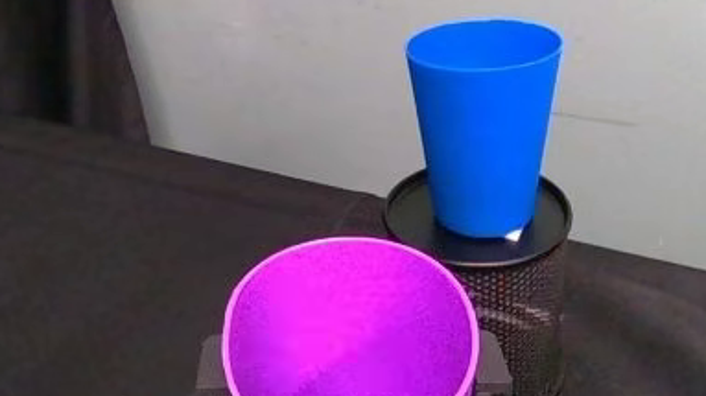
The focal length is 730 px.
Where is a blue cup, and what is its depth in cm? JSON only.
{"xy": [480, 72], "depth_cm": 27.3}
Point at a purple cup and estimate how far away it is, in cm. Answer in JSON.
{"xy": [349, 343], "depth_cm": 17.5}
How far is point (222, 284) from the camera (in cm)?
46.2
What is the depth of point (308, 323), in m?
0.171
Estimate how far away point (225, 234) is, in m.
0.512
